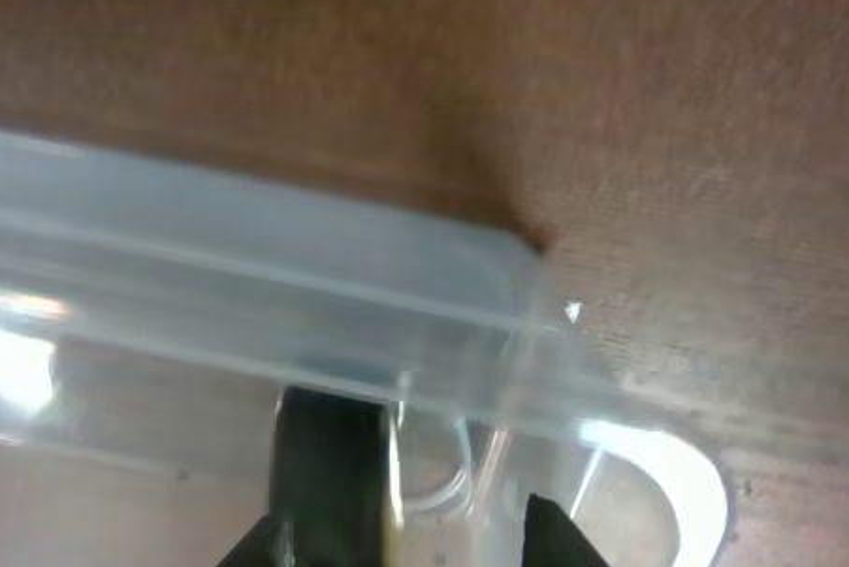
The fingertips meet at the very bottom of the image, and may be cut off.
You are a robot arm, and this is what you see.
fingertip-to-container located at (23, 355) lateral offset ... left 12.3cm
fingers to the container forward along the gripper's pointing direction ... 10.9cm
